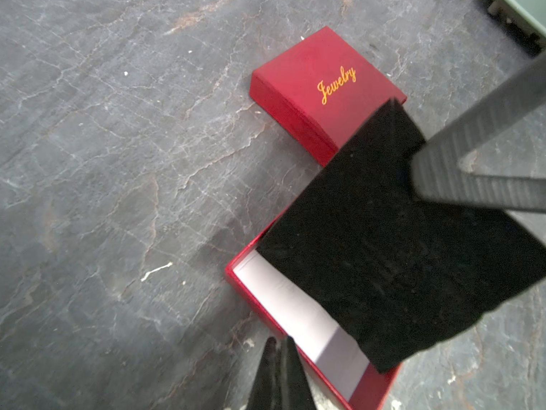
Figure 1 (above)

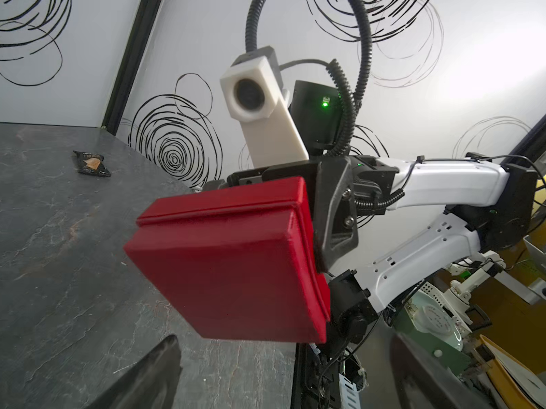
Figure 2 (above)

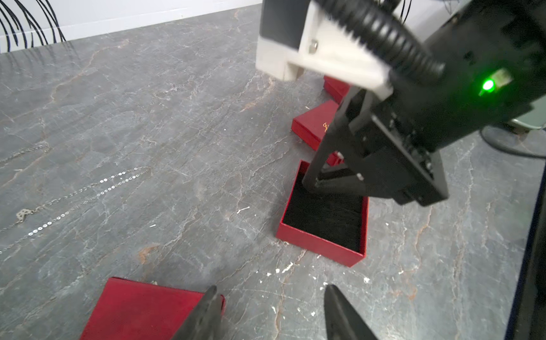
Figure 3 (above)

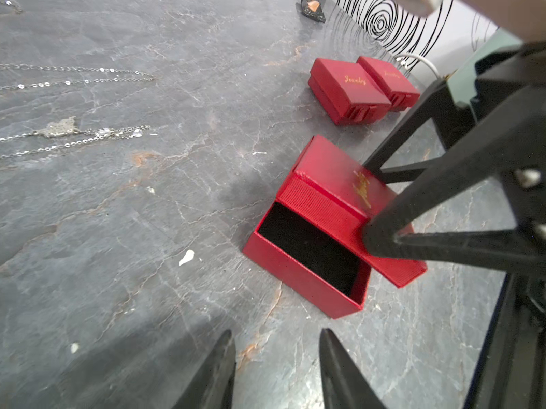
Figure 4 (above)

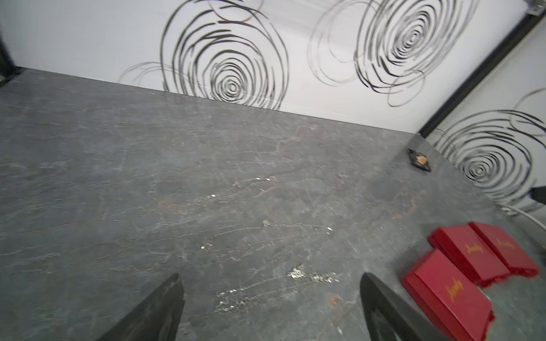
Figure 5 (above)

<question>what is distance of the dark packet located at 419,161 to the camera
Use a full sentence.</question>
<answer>The camera is separated from the dark packet located at 419,161 by 542 mm.</answer>
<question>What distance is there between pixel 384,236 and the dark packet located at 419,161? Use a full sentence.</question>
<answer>The estimated distance from the dark packet located at 419,161 to pixel 384,236 is 330 mm.</answer>
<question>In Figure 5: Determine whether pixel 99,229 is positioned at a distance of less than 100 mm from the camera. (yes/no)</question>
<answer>no</answer>
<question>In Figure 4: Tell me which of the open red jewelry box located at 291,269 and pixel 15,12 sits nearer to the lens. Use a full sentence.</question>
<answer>Comparing how far the open red jewelry box located at 291,269 and pixel 15,12 are from the camera, the nearer is the open red jewelry box located at 291,269.</answer>
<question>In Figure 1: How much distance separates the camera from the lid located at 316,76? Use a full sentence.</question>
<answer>The z-distance from the camera to the lid located at 316,76 is 168 mm.</answer>
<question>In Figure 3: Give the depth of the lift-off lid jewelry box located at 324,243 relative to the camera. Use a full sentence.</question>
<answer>The lift-off lid jewelry box located at 324,243 appears at a camera distance of 203 mm.</answer>
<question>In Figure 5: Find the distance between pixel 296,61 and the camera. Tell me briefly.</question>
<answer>Pixel 296,61 is at a depth of 501 mm.</answer>
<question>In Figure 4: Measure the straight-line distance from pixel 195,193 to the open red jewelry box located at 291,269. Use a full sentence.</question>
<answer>Pixel 195,193 and the open red jewelry box located at 291,269 sit about 90 mm from each other.</answer>
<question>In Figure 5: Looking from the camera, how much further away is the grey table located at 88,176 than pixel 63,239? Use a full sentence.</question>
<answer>The distance from the camera to the grey table located at 88,176 exceeds that to pixel 63,239 by 53 mm.</answer>
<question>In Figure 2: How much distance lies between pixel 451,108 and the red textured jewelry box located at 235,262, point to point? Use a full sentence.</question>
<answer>The Euclidean distance from pixel 451,108 to the red textured jewelry box located at 235,262 measures 718 mm.</answer>
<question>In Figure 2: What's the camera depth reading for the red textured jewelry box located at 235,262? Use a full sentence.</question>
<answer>The range from the camera to the red textured jewelry box located at 235,262 is 95 mm.</answer>
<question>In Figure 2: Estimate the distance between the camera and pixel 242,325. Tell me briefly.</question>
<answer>Along the camera's viewing axis, pixel 242,325 is 124 mm out.</answer>
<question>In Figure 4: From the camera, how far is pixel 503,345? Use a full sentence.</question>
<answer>From where the picture was taken, pixel 503,345 is about 207 mm away.</answer>
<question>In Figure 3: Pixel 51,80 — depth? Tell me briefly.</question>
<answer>In camera coordinates, pixel 51,80 has a depth of 322 mm.</answer>
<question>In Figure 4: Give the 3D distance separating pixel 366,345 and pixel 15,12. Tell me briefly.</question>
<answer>Straight-line distance, pixel 366,345 to pixel 15,12: 389 mm.</answer>
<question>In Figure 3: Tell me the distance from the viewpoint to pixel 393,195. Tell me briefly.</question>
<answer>The camera is separated from pixel 393,195 by 138 mm.</answer>
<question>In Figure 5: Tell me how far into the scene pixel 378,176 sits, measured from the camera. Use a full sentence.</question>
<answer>From the look of it, pixel 378,176 is 454 mm from the camera.</answer>
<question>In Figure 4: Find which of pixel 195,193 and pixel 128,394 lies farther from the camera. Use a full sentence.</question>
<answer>From the camera's viewpoint, the farther of pixel 195,193 and pixel 128,394 is pixel 195,193.</answer>
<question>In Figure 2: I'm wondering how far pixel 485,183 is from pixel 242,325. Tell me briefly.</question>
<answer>From pixel 242,325 to pixel 485,183 it is 369 mm.</answer>
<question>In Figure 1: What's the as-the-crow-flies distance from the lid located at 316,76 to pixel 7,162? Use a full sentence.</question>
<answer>The real-world distance between the lid located at 316,76 and pixel 7,162 is approximately 183 mm.</answer>
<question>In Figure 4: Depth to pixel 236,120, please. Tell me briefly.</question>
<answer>Pixel 236,120 lies at roughly 236 mm from the camera.</answer>
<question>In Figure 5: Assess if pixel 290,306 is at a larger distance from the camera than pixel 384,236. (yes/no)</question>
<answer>no</answer>
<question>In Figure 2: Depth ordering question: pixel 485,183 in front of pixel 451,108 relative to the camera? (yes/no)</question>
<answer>yes</answer>
